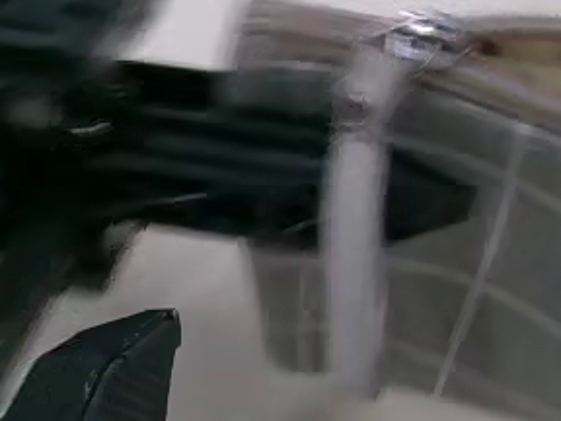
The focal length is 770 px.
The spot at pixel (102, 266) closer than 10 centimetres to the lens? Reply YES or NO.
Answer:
NO
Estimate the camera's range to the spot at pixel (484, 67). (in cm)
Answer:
13.9 centimetres
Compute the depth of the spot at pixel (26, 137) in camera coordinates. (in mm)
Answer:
142 millimetres
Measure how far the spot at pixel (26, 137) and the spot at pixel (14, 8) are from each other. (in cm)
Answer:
2.3 centimetres
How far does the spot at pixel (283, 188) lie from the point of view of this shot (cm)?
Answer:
14.9 centimetres
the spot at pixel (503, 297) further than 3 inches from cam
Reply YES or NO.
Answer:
YES
